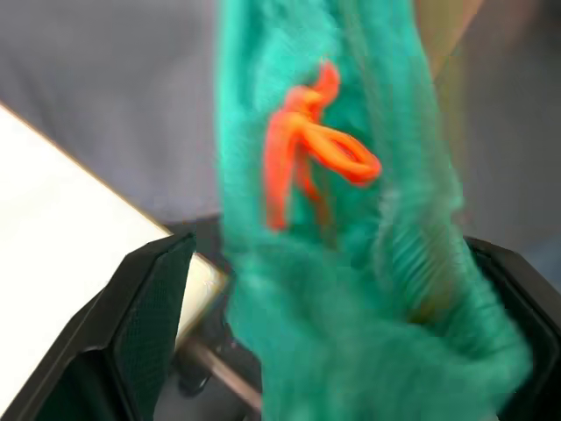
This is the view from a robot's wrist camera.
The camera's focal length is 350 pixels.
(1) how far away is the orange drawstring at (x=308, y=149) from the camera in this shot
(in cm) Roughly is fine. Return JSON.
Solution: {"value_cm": 10}
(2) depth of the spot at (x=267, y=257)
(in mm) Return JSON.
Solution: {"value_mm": 97}
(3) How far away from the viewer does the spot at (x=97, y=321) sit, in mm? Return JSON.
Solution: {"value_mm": 64}
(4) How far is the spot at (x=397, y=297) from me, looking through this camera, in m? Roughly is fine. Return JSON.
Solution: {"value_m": 0.08}
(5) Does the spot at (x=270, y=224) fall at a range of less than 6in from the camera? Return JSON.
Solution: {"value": true}
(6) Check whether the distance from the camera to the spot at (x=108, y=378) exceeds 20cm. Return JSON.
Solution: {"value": false}
